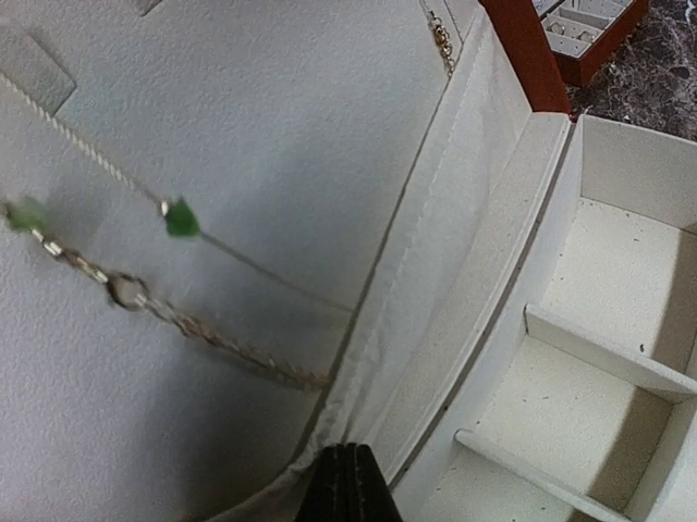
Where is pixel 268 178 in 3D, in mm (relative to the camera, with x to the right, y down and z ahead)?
(-15, -18, 77)

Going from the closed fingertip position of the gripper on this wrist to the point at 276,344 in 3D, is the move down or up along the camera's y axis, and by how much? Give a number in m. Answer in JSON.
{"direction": "up", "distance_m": 0.035}

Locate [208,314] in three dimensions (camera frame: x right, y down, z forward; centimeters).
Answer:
(-2.7, 1.1, 7.4)

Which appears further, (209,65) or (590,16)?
(590,16)

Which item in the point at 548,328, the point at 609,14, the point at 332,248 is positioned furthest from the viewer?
the point at 609,14

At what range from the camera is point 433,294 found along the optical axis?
0.115 meters

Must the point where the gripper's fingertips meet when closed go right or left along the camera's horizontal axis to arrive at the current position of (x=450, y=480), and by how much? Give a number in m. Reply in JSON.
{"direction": "right", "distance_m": 0.047}

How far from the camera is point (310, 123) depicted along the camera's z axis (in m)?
0.080

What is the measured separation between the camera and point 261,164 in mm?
75

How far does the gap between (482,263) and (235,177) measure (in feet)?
0.282

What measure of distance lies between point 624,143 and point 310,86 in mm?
133

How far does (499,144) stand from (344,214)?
7.6 centimetres

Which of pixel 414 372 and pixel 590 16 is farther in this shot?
pixel 590 16

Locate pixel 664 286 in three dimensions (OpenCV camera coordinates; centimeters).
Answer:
(15.5, 1.1, 13.0)

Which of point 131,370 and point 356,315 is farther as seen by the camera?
point 356,315

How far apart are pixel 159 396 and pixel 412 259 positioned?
75 millimetres

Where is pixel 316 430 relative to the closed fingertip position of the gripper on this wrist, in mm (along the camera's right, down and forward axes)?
(-9, -9, 2)

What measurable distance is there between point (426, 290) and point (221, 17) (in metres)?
0.092

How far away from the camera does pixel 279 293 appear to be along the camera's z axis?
0.273ft

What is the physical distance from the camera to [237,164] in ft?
0.237

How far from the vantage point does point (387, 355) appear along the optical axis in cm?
10.6

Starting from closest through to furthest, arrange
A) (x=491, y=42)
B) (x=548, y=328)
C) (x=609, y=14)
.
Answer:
(x=491, y=42) < (x=548, y=328) < (x=609, y=14)

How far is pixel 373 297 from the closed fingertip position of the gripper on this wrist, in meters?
0.046

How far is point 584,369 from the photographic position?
13.7 cm

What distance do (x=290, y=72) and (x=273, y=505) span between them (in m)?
0.110

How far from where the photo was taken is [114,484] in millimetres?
65

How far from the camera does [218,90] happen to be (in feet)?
0.216
